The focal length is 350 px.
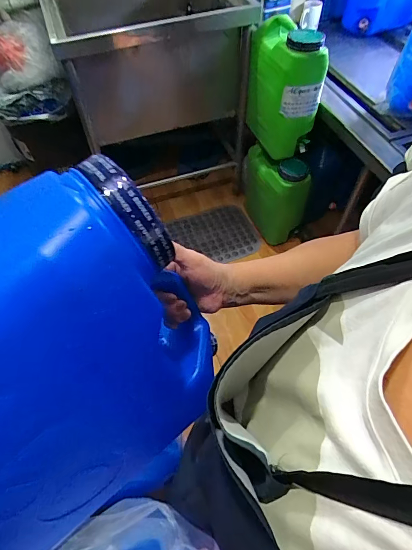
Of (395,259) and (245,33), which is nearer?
(395,259)

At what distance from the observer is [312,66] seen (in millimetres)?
1150

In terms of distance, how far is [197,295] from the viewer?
17.26 inches

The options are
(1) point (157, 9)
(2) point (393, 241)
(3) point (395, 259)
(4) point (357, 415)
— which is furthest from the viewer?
(1) point (157, 9)

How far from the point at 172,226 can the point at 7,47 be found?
1046 millimetres

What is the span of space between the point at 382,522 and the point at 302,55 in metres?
1.25

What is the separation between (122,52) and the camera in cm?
113.7

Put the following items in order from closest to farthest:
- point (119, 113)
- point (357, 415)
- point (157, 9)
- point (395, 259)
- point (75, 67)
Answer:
point (357, 415), point (395, 259), point (75, 67), point (119, 113), point (157, 9)

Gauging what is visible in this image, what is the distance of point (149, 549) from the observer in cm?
74.0

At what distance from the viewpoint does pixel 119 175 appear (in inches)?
11.27

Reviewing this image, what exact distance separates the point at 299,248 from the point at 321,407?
272mm

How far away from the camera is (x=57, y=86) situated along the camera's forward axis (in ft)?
5.47

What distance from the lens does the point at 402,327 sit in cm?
21.4

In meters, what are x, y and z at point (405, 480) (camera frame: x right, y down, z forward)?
(0.093, 0.096, 0.165)

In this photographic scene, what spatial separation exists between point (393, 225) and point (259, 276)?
18.0cm

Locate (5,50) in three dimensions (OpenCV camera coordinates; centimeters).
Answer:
(-87.2, -97.6, 154.0)

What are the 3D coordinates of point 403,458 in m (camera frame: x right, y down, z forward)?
(0.094, 0.087, 0.169)

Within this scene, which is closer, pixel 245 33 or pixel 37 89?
pixel 245 33

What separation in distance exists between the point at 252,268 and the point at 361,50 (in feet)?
4.89

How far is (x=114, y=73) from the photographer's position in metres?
1.19

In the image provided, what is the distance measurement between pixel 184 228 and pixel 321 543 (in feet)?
5.11

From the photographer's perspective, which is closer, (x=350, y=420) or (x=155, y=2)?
(x=350, y=420)

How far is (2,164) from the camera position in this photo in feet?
6.66
